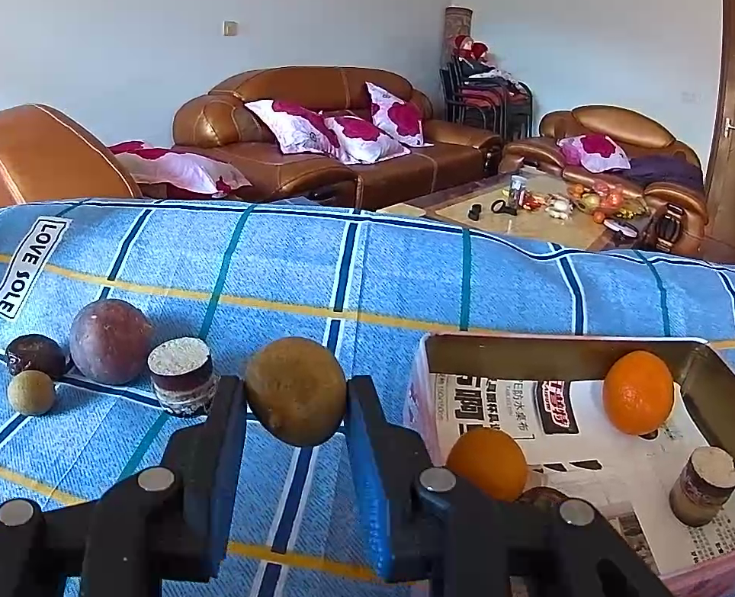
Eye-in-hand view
Operator: How far from the camera would you say pixel (x=306, y=433) is in cm? Just the number.
Robot: 10.9
Operator: What's the spatial distance between pixel (x=36, y=233) and pixel (x=545, y=563) in cm? Just the number.
Robot: 38.4
Operator: Please compute the straight-line distance between pixel (x=512, y=395) and pixel (x=356, y=252). Report lengths in cm. Just the number.
Robot: 13.6
Operator: depth check: pixel (x=36, y=233) vs pixel (x=97, y=113), which is farther
Robot: pixel (x=97, y=113)
Operator: Distance of pixel (x=367, y=316) from the lens in cm? Just the number.
Robot: 28.8
Operator: For this image, determine the depth of pixel (x=512, y=395). Report lengths in cm. Just the number.
Robot: 25.7
